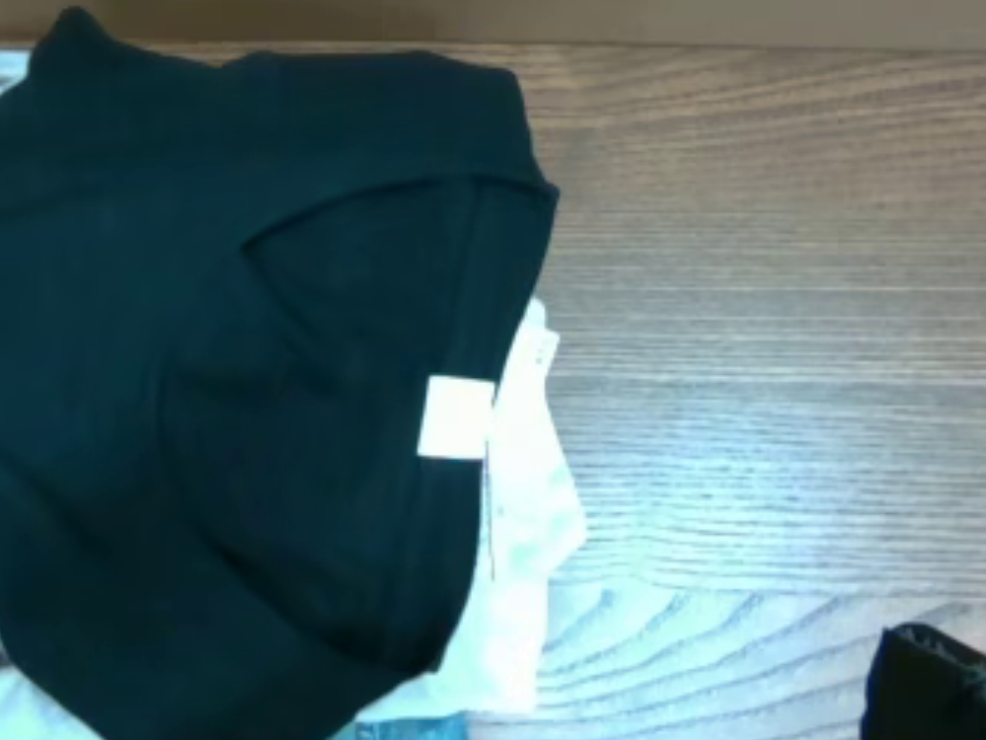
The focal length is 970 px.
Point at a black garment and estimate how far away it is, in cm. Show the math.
Position in the image: (238, 241)
Edges: (108, 739), (263, 55)
Apparent span = sqrt((263 - 108)**2 + (739 - 55)**2) = 701 px
True span ~ 23.3 cm
Depth = focal length * true span / apparent span = 970 * 23.3 / 701 = 32.2 cm
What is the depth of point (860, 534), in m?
0.405
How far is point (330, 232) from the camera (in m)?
0.332
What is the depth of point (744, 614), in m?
0.398
